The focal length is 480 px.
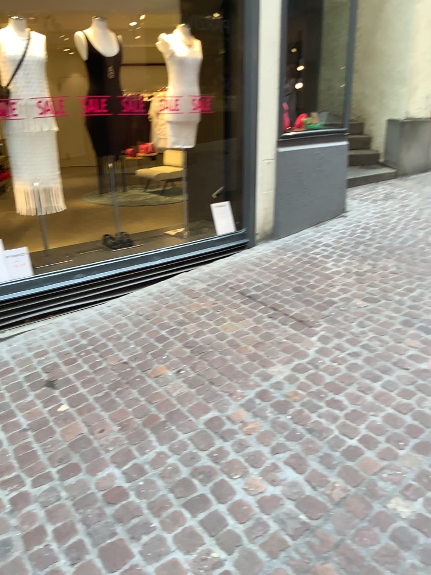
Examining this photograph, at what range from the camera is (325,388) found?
2.49m

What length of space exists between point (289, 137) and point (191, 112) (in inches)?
49.6

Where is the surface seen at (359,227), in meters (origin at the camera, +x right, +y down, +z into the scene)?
(1.45, -0.54, 4.77)

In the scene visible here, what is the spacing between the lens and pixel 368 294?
344 cm

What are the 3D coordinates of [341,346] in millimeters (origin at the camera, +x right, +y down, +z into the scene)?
(759, 388, 2850)

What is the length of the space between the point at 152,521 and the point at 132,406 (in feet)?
2.39

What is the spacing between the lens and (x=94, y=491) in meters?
1.98

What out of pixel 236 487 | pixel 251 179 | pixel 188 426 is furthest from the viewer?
pixel 251 179

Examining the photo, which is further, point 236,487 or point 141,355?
point 141,355

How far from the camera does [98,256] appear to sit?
154 inches

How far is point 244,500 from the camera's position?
189 centimetres

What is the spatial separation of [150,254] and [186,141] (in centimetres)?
107

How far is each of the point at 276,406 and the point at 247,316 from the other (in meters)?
0.95

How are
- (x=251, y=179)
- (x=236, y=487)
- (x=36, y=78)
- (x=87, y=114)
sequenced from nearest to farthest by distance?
1. (x=236, y=487)
2. (x=36, y=78)
3. (x=87, y=114)
4. (x=251, y=179)

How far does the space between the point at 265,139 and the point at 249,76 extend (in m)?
0.55

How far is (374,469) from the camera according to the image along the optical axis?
6.49 feet

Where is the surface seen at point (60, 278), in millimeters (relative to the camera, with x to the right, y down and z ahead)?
(-1145, -20, 3533)

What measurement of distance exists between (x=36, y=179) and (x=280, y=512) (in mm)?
2729

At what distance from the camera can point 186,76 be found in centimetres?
394

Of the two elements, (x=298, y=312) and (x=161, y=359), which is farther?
(x=298, y=312)

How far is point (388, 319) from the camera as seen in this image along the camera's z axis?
3096 mm

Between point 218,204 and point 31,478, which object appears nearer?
point 31,478

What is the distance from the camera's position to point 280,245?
449cm
